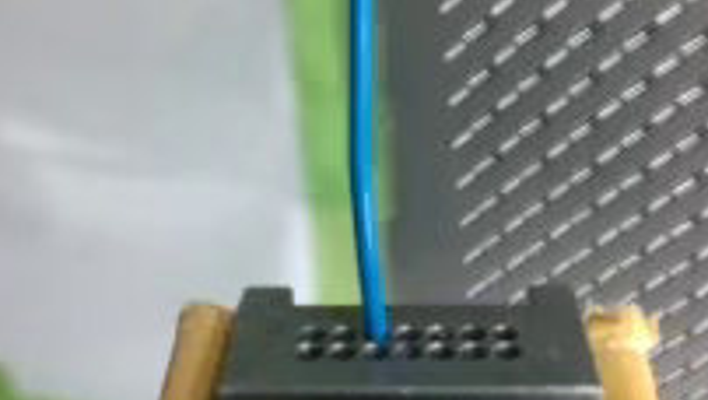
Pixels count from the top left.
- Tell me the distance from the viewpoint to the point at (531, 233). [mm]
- Maybe 443 mm.
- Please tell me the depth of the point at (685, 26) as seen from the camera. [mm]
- Roughly 360 mm from the viewpoint.
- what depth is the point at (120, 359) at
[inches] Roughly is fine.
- The camera is 25 in from the point at (120, 359).
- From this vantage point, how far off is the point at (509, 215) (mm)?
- 442 mm or so.
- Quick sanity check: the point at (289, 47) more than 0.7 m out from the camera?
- no
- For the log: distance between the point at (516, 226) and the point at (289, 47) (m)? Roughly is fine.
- About 0.12 m apart.
